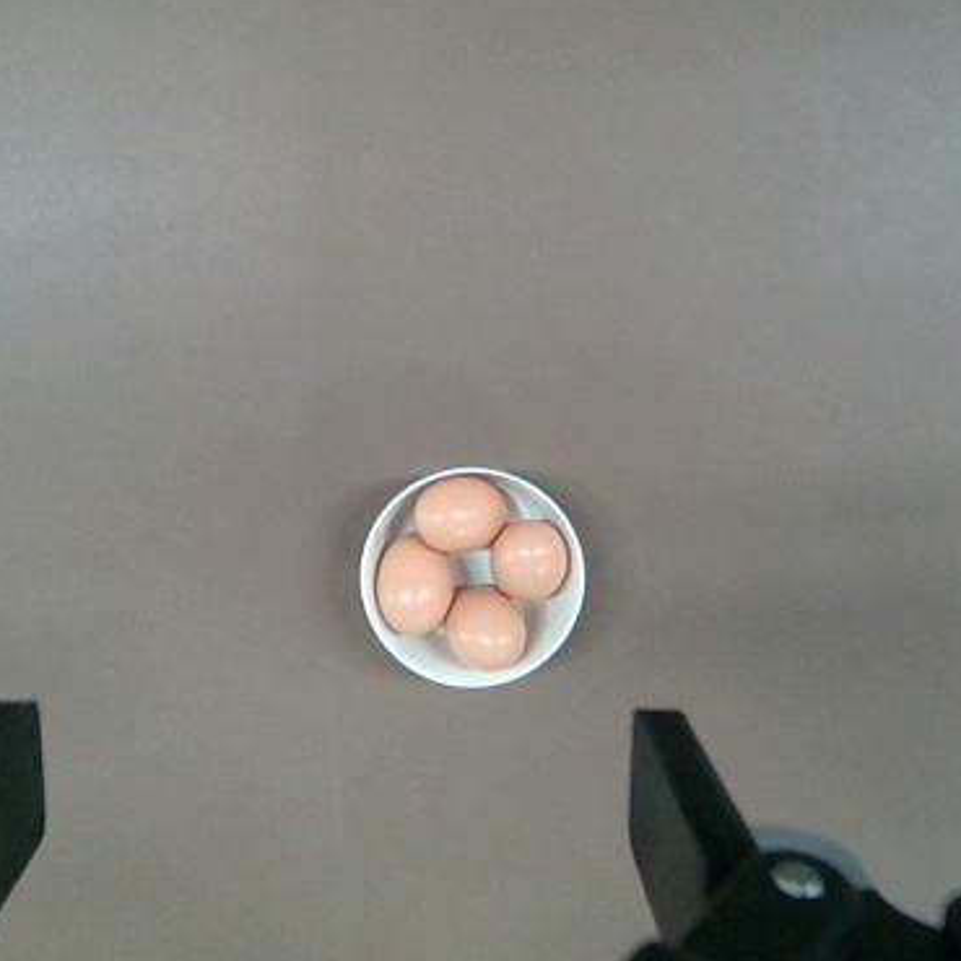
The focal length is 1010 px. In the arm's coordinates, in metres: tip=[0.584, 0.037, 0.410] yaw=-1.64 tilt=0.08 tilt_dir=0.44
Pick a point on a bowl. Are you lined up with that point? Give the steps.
Bowl: pixel (551, 619)
Spot straight below the gripper: (416, 438)
Offset right in the picture ≈ 0.074 m
Offset up in the picture ≈ -0.097 m
Picture right, in the arm's axes = (cos(yaw), sin(yaw)) = (cos(-1.64), sin(-1.64)) = (-0.069, -0.998)
Picture up, in the arm's axes = (-sin(yaw), cos(yaw)) = (0.998, -0.069)
Move = offset right * picture right + offset up * picture up = 0.074 * (-0.069, -0.998) + (-0.097) * (0.998, -0.069) = (-0.102, -0.067) m
New position = tip + move = (0.584, 0.037) + (-0.102, -0.067) = (0.482, -0.030) m
Distance to move = sqrt((-0.102)^2 + (-0.067)^2) = 0.122 m
Lined up (within 0.02 m)? 0.122 >= 0.02, so no
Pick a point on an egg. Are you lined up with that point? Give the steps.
Egg: pixel (461, 510)
Spot straight below the gripper: (416, 438)
Offset right in the picture ≈ 0.024 m
Offset up in the picture ≈ -0.033 m
Picture right, in the arm's axes = (cos(yaw), sin(yaw)) = (cos(-1.64), sin(-1.64)) = (-0.069, -0.998)
Picture up, in the arm's axes = (-sin(yaw), cos(yaw)) = (0.998, -0.069)
Move = offset right * picture right + offset up * picture up = 0.024 * (-0.069, -0.998) + (-0.033) * (0.998, -0.069) = (-0.035, -0.022) m
New position = tip + move = (0.584, 0.037) + (-0.035, -0.022) = (0.549, 0.015) m
Distance to move = sqrt((-0.035)^2 + (-0.022)^2) = 0.041 m
Lined up (within 0.02 m)? 0.041 >= 0.02, so no
